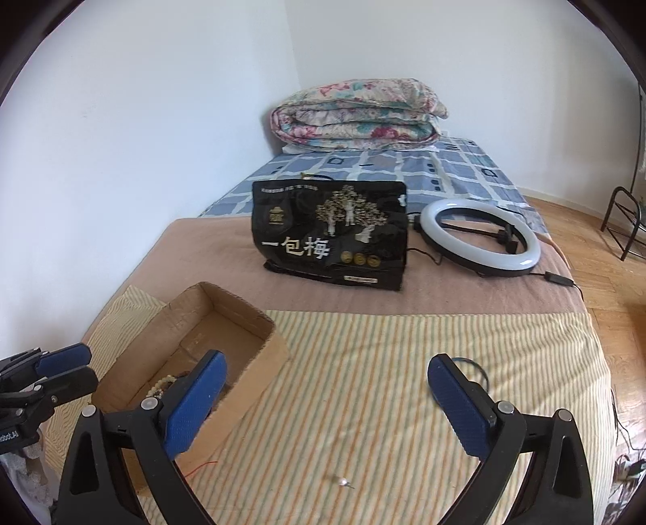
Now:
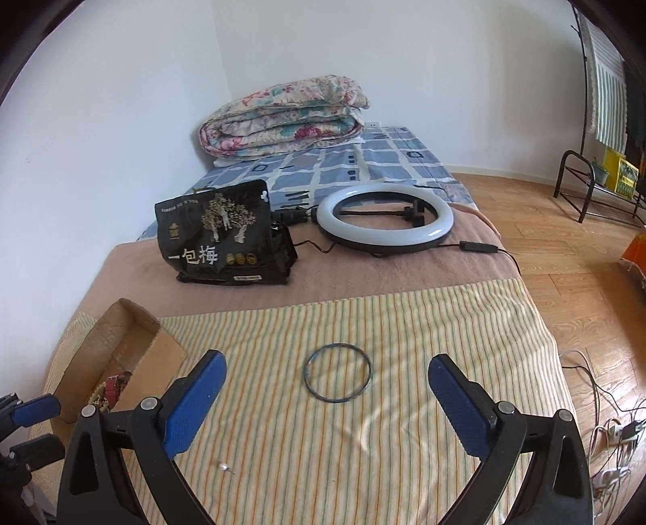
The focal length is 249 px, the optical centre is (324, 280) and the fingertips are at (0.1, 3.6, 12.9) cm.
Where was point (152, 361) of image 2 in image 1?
[260, 364]
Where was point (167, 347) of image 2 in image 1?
[276, 349]
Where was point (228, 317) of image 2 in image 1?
[340, 319]
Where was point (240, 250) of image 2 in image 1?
[362, 250]
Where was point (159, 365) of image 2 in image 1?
[264, 367]
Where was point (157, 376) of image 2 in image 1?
[259, 379]
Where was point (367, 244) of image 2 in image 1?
[474, 262]
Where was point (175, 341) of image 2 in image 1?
[283, 342]
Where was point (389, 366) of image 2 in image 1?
[501, 381]
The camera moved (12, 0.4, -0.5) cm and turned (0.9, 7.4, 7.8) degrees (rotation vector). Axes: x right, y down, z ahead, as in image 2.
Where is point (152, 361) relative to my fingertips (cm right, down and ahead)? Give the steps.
Same point in image 1: (260, 364)
Lens distortion: too large to triangulate
Depth: about 22.8 cm
Right of the camera: about -20.1 cm
Down from the camera: about 9.5 cm
Offset = (right, down, depth) - fingertips = (-20.1, 9.5, 22.8) - (0.1, 3.6, 12.9) = (-20.2, 5.9, 9.9) cm
If I closed now, would that point be between the fingertips? no
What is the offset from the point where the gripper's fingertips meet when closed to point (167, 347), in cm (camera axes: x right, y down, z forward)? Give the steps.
Same point in image 1: (276, 349)
Lens distortion: too large to triangulate
Depth: about 25.3 cm
Right of the camera: about -19.3 cm
Down from the camera: about 8.3 cm
Offset = (right, down, depth) - fingertips = (-19.3, 8.3, 25.3) - (0.1, 3.6, 12.9) = (-19.4, 4.7, 12.4) cm
If I closed now, would that point be between the fingertips? no
